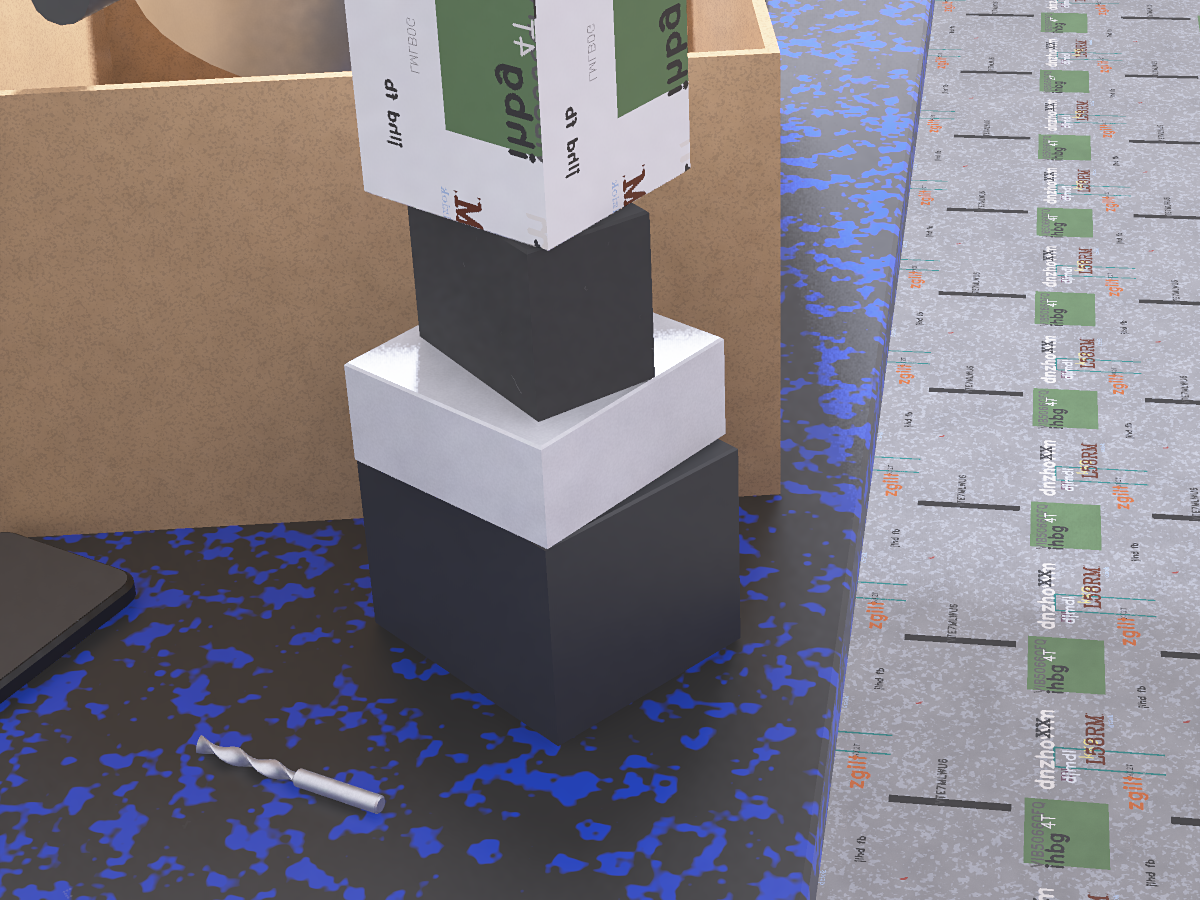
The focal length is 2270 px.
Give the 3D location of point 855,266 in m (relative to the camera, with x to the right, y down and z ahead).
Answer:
(0.110, -0.079, 0.979)

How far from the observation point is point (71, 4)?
0.737 meters

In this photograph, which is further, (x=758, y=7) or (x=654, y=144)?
(x=758, y=7)

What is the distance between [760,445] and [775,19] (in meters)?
0.484

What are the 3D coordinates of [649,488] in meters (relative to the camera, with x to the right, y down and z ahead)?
(0.015, 0.012, 0.693)

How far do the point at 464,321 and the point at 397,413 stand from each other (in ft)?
0.118

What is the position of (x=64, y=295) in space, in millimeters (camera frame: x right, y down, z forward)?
(-182, -53, 772)

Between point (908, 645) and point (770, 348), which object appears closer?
point (770, 348)

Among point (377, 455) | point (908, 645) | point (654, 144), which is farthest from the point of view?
point (908, 645)

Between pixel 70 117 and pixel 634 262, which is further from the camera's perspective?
pixel 70 117

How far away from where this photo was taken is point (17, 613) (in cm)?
76.6

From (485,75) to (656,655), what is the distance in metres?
0.205

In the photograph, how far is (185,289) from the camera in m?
0.773

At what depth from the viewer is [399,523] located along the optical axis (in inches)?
28.63

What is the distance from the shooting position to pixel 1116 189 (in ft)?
9.718

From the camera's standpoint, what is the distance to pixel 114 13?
113.2 centimetres

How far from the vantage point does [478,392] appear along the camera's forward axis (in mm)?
676

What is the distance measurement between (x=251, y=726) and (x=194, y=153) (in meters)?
0.189

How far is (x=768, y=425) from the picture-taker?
810mm

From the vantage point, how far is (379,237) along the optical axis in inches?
30.15

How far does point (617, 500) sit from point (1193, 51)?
9.437 feet

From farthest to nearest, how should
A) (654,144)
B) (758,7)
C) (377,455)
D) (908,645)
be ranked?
(908,645)
(758,7)
(377,455)
(654,144)

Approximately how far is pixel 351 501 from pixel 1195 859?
1234 millimetres
